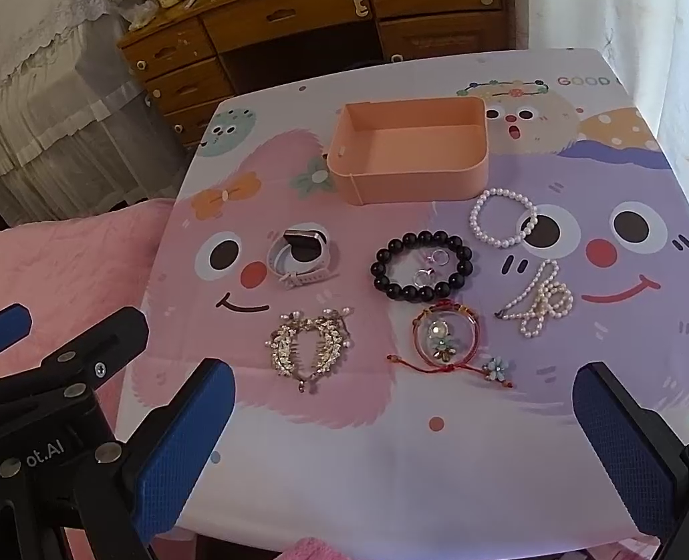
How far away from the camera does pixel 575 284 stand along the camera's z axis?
1.117 feet

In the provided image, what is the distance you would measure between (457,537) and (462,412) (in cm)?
10.8

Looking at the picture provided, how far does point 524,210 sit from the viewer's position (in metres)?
0.396

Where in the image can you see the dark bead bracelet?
(422,274)

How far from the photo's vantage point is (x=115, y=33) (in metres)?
1.101

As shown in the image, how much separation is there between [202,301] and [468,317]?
11.80 inches

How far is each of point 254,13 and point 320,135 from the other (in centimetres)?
70.2

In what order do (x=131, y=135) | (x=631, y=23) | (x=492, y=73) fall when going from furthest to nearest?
(x=131, y=135), (x=492, y=73), (x=631, y=23)

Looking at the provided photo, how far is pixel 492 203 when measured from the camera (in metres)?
0.412

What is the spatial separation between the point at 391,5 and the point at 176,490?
3.637 feet

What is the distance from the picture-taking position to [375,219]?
0.448m

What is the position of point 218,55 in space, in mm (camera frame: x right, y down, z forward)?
(-411, -674, 1089)

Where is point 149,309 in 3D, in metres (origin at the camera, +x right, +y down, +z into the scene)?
(-0.253, 0.040, 0.487)

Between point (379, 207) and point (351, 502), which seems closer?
point (351, 502)

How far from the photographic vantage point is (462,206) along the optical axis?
1.382 ft

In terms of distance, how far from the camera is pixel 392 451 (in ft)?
1.062

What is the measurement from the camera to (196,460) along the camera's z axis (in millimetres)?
91

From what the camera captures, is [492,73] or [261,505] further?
[492,73]
